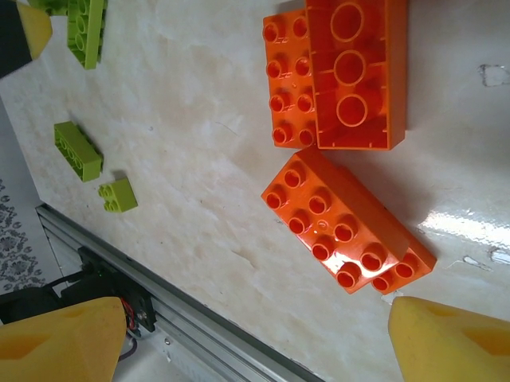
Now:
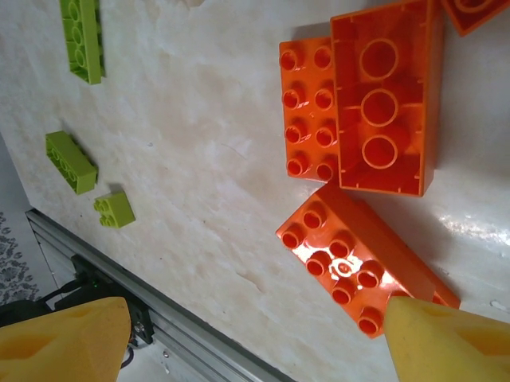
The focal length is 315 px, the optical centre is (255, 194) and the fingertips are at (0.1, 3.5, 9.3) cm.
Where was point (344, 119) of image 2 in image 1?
[320, 83]
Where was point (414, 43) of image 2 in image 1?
[378, 5]
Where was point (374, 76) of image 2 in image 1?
[344, 38]
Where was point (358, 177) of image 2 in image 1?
[334, 139]
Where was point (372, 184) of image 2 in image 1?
[346, 142]
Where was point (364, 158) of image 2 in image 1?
[338, 118]
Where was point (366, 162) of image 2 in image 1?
[341, 121]
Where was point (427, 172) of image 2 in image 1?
[396, 128]
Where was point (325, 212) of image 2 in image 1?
[304, 170]
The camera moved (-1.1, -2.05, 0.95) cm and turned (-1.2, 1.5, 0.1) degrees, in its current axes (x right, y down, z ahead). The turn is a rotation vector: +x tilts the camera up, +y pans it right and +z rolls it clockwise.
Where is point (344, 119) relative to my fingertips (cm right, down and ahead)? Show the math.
Match in image 1: (320, 83)
Lens distortion: small
Without the rotation = (320, 83) rotated by (1.2, -1.5, -0.1) degrees = (312, 76)
Shift in y = 76 − 119 = -43 px
Pixels from centre = 76 − 194 = -118 px
Depth = (focal length × move down − pixels from centre × move ahead) / shift = (315 × (-2.05) − (-118) × 0.95) / (-43) = (-645.75 − (-112.1)) / (-43) = -533.65 / (-43) = 12.4 cm
Right of the camera = (x − centre x) × depth / focal length = (344 − 255) × 12.4 / 315 = 3.5 cm
Down from the camera = (y − centre y) × depth / focal length = (119 − 194) × 12.4 / 315 = -3.0 cm
From the fingertips = (right, down, depth) − fingertips = (3.5, -3.0, 12.4) − (0.1, 3.5, 9.3) = (3.4, -6.5, 3.1) cm
Between the fingers? no
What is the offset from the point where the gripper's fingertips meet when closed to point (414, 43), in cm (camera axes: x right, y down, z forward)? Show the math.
Match in image 1: (378, 5)
Lens distortion: small
Without the rotation = (378, 5) rotated by (1.2, -1.5, -0.1) degrees = (370, -2)
Shift in y = -2 − 43 = -45 px
Pixels from centre = -2 − 194 = -196 px
Depth = (focal length × move down − pixels from centre × move ahead) / shift = (315 × (-2.05) − (-196) × 0.95) / (-45) = (-645.75 − (-186.2)) / (-45) = -459.55 / (-45) = 10.2 cm
Right of the camera = (x − centre x) × depth / focal length = (414 − 255) × 10.2 / 315 = 5.1 cm
Down from the camera = (y − centre y) × depth / focal length = (43 − 194) × 10.2 / 315 = -4.9 cm
From the fingertips = (right, down, depth) − fingertips = (5.1, -4.9, 10.2) − (0.1, 3.5, 9.3) = (5.0, -8.4, 0.9) cm
Between the fingers? no
